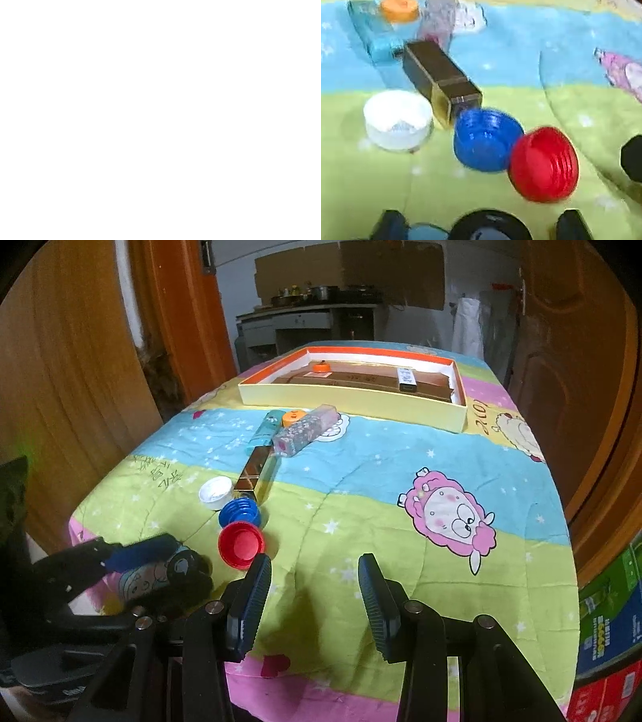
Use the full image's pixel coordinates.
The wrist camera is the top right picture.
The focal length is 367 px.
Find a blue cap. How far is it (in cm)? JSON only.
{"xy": [485, 140], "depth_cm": 15.2}
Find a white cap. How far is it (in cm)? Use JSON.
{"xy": [397, 120], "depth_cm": 15.6}
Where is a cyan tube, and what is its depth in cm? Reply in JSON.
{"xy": [374, 33], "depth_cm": 21.5}
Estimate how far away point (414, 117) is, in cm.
15.9
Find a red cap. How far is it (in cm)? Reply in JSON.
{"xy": [543, 165], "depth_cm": 14.1}
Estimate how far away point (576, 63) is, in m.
0.249
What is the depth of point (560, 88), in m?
0.218
